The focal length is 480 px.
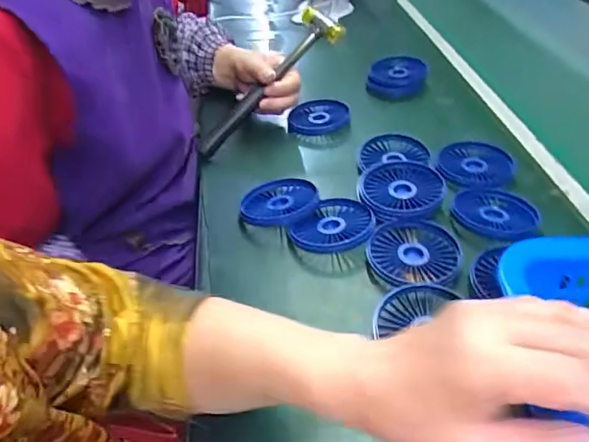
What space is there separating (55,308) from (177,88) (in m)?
0.405

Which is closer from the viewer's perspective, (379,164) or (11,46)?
(11,46)

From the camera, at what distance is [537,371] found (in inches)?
7.56

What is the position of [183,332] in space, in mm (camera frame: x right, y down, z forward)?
(-71, 71, 306)

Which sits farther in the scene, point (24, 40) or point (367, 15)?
point (367, 15)

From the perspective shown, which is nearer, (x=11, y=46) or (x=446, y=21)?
(x=11, y=46)

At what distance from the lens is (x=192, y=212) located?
2.141 feet

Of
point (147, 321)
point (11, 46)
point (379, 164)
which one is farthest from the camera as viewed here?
point (379, 164)

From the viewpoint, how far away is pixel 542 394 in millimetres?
193

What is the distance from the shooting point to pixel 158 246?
24.64 inches

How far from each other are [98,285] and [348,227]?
0.262 meters

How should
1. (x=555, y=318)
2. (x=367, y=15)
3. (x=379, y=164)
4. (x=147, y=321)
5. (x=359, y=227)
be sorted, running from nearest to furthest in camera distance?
(x=555, y=318)
(x=147, y=321)
(x=359, y=227)
(x=379, y=164)
(x=367, y=15)

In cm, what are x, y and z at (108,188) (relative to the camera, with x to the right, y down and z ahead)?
(-21.5, -3.8, 55.8)

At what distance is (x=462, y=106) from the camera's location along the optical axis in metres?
0.727

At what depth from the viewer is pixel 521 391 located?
0.194m

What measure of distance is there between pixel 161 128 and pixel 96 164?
0.087 metres

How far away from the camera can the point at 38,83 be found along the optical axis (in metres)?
0.409

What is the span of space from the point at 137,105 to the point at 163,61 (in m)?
0.076

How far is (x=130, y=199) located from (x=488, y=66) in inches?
46.22

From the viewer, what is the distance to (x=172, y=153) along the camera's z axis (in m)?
0.607

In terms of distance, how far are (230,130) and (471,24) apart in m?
0.951

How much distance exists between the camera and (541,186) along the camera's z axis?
54.4 centimetres

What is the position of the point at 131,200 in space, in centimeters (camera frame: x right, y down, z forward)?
(-20.0, -2.6, 59.0)
